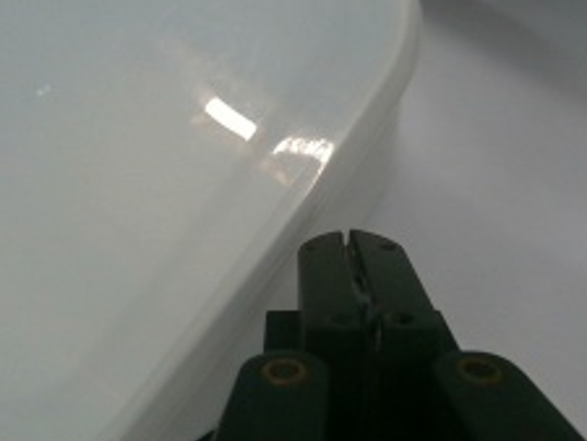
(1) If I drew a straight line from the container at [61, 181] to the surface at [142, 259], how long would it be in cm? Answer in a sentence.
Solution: The vector from the container at [61, 181] to the surface at [142, 259] has a length of 3.7 centimeters.
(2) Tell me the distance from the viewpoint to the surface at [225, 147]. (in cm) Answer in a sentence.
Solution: Relative to the camera, the surface at [225, 147] sits at a depth of 17.1 centimeters.
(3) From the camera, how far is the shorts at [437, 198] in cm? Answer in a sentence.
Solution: I can't find the shorts in this picture.
